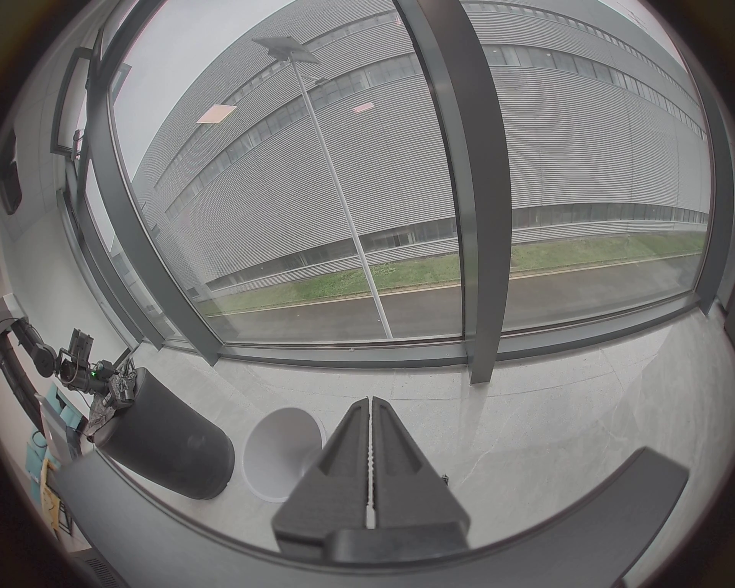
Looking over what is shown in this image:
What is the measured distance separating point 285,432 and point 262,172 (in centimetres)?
72.2

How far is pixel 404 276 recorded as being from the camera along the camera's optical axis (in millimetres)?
575

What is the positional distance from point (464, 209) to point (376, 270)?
0.295 metres

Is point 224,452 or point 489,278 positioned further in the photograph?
point 224,452

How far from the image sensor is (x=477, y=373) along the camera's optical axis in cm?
52.2

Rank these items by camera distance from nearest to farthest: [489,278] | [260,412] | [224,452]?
[489,278], [224,452], [260,412]

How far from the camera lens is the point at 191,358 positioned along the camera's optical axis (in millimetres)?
1164

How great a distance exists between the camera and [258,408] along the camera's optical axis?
27.71 inches

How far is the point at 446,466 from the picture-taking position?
0.397 metres

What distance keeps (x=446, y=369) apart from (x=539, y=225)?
0.526 m

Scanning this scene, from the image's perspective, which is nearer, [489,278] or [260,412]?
[489,278]

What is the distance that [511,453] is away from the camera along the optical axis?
356 mm

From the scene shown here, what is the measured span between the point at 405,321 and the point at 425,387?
0.230 meters

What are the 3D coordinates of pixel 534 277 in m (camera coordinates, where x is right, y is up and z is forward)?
(0.507, 0.052, 0.484)

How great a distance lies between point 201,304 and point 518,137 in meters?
1.478

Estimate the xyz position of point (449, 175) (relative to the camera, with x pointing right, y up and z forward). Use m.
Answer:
(0.191, 0.274, 0.393)

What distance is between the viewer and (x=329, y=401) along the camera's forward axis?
0.660 metres

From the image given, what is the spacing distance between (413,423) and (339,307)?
451 mm

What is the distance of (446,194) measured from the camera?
1.386 ft

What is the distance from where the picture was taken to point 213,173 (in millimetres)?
485

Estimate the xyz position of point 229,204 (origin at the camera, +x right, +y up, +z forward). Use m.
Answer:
(-0.456, 0.300, 0.544)

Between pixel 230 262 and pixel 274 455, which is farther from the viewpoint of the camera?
pixel 230 262

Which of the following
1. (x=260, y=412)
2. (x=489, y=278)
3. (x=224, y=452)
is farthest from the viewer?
(x=260, y=412)
